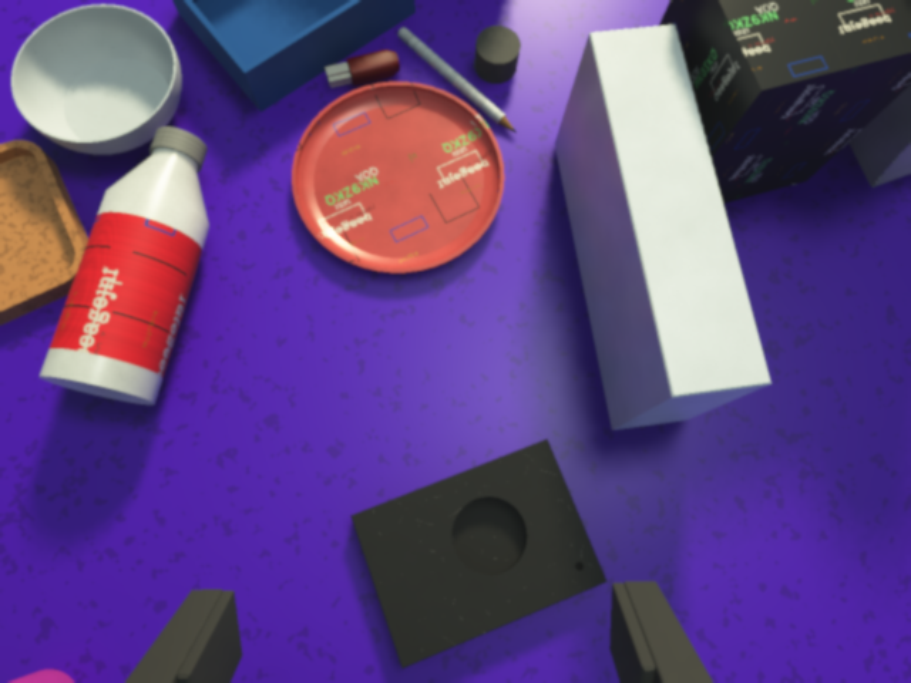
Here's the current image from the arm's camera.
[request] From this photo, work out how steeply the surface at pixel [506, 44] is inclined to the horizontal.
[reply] About 0°.
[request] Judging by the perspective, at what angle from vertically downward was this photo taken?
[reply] About 16°.
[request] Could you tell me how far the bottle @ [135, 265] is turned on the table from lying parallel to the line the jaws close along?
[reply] About 78°.
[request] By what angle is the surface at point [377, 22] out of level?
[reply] About 90°.
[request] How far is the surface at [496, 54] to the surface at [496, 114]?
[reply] About 0.038 m.
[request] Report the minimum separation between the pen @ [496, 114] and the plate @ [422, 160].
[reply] About 0.009 m.
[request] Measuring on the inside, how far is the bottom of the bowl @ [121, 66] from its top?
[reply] About 0.031 m.
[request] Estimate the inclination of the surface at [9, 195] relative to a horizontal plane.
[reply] About 0°.
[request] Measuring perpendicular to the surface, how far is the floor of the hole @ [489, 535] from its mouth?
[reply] About 0.011 m.
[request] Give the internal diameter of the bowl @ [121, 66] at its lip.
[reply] About 0.096 m.
